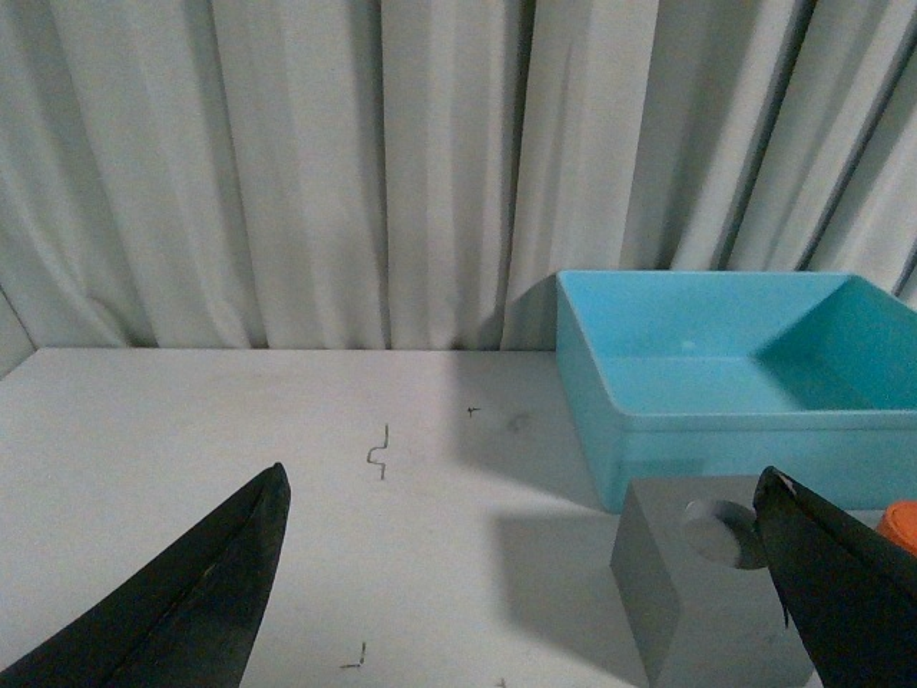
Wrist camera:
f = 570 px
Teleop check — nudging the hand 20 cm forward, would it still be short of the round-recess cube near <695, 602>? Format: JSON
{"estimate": false}
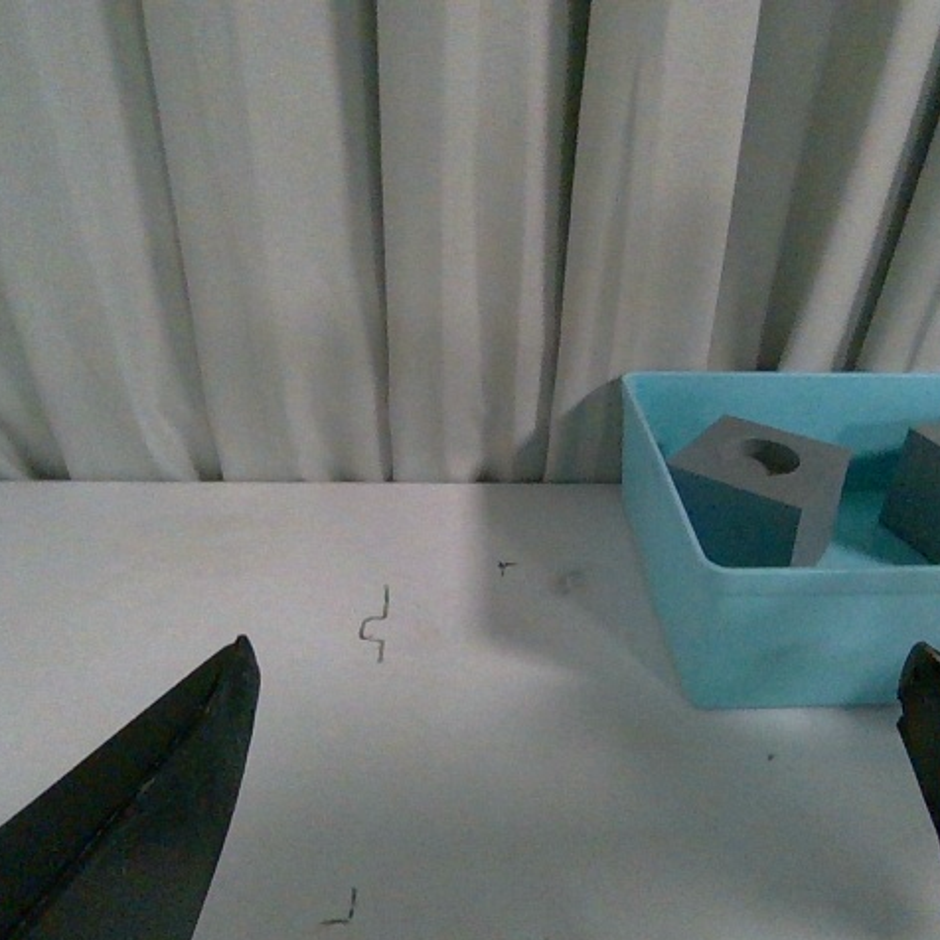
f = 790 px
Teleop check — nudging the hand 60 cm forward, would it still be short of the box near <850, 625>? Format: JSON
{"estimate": false}
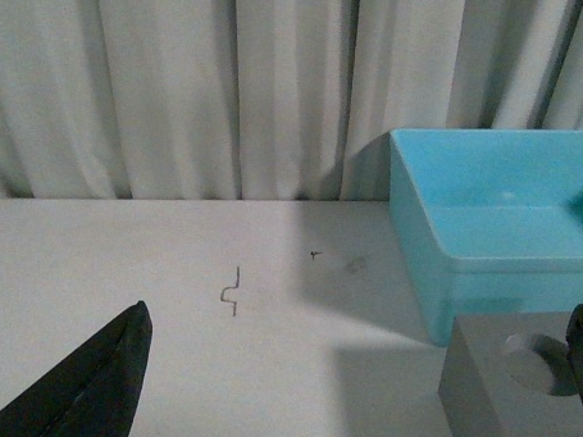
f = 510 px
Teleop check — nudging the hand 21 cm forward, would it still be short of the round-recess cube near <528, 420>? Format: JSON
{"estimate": false}
